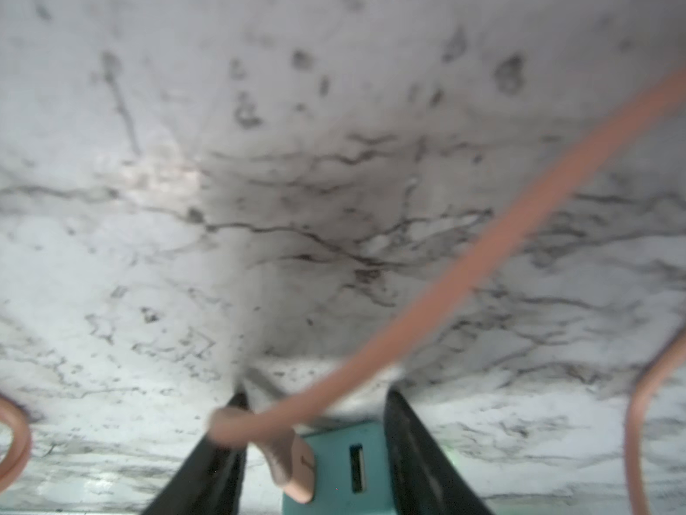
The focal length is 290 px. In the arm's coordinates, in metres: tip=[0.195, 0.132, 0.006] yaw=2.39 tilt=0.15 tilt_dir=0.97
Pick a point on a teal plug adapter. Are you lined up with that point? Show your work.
Teal plug adapter: at (344, 463)
Spot straight below the gripper: (319, 406)
Offset right in the image ≈ 0.008 m
Offset up in the image ≈ -0.014 m
Image right, in the arm's axes = (cos(yaw), sin(yaw)) = (cos(2.39), sin(2.39)) = (-0.731, 0.683)
Image up, in the arm's axes = (-sin(yaw), cos(yaw)) = (-0.683, -0.731)
Move = offset right × image right + offset up × image up = 0.008 × (-0.731, 0.683) + (-0.014) × (-0.683, -0.731) = (0.004, 0.016) m
Target = tip + move = (0.195, 0.132) + (0.004, 0.016) = (0.199, 0.148) m
Length of the move = √(0.004² + 0.016²) = 0.016 m
Lined up (within 0.02 m)? 0.016 < 0.02, so yes
